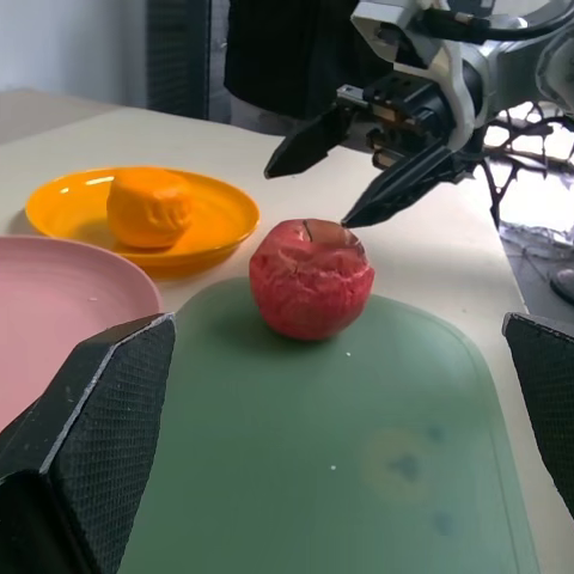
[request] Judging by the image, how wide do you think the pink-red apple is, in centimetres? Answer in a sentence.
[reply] The pink-red apple measures 7.1 cm across.
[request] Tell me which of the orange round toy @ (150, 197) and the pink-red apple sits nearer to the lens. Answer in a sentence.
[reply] Of the orange round toy @ (150, 197) and the pink-red apple, nearest the camera position is the pink-red apple.
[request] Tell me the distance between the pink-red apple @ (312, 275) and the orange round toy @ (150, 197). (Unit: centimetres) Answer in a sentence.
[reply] Taking depth into account, the pink-red apple @ (312, 275) and the orange round toy @ (150, 197) are 15.5 cm apart.
